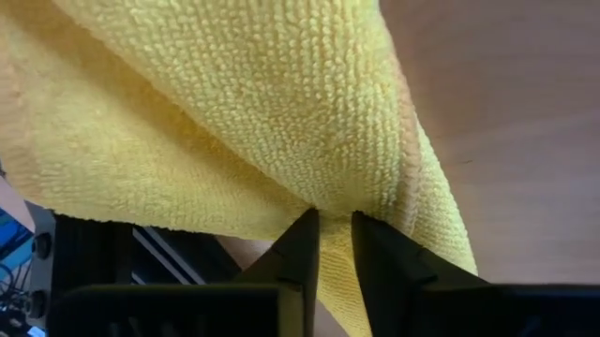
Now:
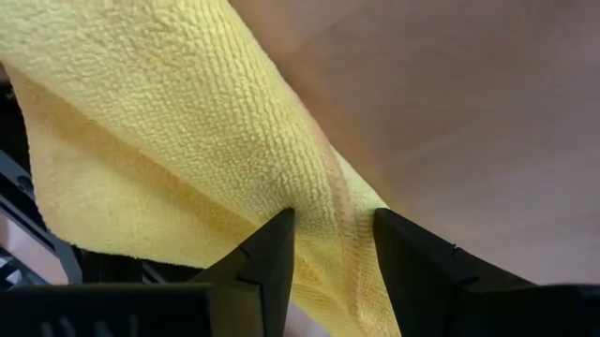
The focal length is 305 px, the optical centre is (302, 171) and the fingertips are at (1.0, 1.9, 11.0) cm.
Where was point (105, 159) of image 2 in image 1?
[92, 80]
